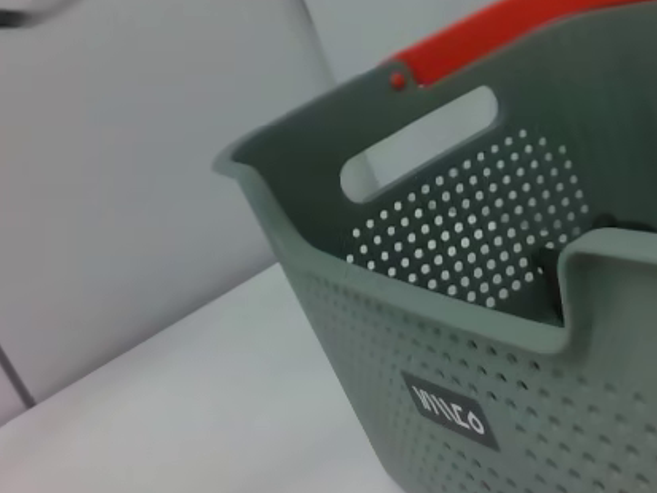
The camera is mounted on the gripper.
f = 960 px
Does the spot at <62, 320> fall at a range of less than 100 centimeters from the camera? yes
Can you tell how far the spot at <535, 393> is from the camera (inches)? 11.6 inches
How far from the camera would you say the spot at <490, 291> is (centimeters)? 56.8 centimeters
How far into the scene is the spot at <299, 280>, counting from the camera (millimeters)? 443 millimeters
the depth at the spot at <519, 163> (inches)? 22.2 inches
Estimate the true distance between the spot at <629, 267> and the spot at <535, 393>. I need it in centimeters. 8.7 centimeters
